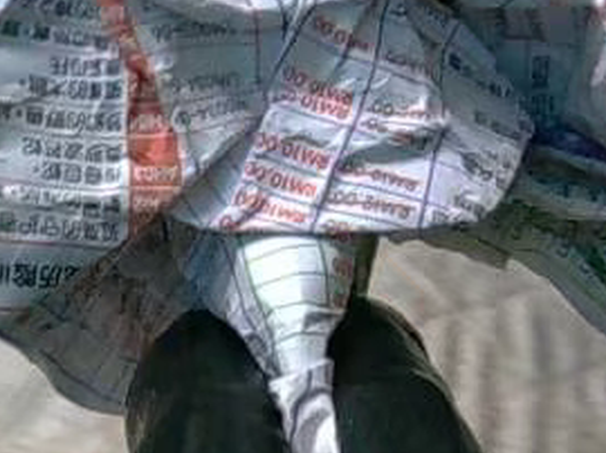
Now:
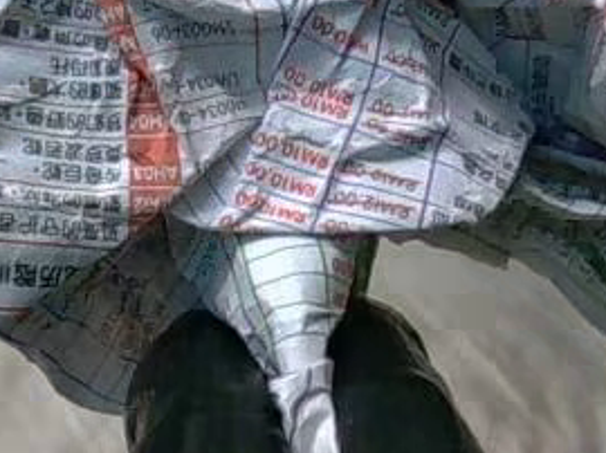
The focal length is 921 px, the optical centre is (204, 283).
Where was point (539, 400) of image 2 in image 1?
[459, 299]
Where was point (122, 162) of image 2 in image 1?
moved
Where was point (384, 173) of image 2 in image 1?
moved
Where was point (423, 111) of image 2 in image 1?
moved
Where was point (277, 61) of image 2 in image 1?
moved
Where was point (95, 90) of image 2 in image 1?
moved
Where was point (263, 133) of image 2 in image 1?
moved
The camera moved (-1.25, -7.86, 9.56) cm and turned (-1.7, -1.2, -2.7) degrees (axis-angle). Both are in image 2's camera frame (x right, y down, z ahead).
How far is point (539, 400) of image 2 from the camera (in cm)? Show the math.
Same point in image 1: (459, 299)
Lens distortion: small
With the camera's turn undone = (459, 299) rotated by (1.7, 1.2, 2.7) degrees = (479, 284)
Shift in y = 284 - 400 = -116 px
Pixels from centre = 284 - 283 = 1 px
Depth = (focal length * move down - pixels from centre * move ahead) / shift = (921 * (-7.86) - 1 * 9.56) / (-116) = (-7239.06 - 9.56) / (-116) = -7248.62 / (-116) = 62.5 cm
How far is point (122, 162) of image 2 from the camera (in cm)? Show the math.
Same point in image 1: it moved, so can't triangulate
Depth by eye ~ 9.6 cm
